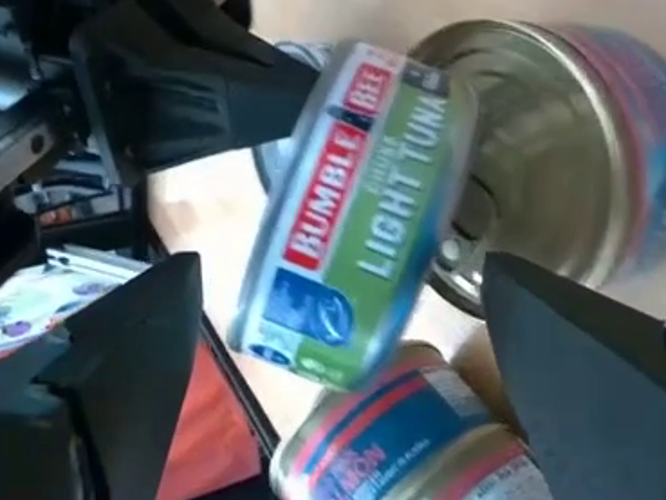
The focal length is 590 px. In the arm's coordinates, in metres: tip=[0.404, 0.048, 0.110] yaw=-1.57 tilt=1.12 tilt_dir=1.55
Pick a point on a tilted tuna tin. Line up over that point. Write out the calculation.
Tilted tuna tin: at (356, 215)
Spot straight below the gripper: (420, 262)
Gap right in the picture ~ -0.010 m
Gap up in the picture ~ 0.008 m
Picture right, in the arm's axes = (cos(yaw), sin(yaw)) = (cos(-1.57), sin(-1.57)) = (0.001, -1.000)
Picture up, in the arm's axes = (-sin(yaw), cos(yaw)) = (1.000, 0.001)
Move = gap right * picture right + gap up * picture up = -0.010 * (0.001, -1.000) + 0.008 * (1.000, 0.001) = (0.008, 0.010) m
Target = tip + move = (0.404, 0.048) + (0.008, 0.010) = (0.412, 0.058) m
Length of the move = sqrt(0.008**2 + 0.010**2) = 0.013 m
Lined up before the move (within 0.02 m)? 0.013 < 0.02, so yes
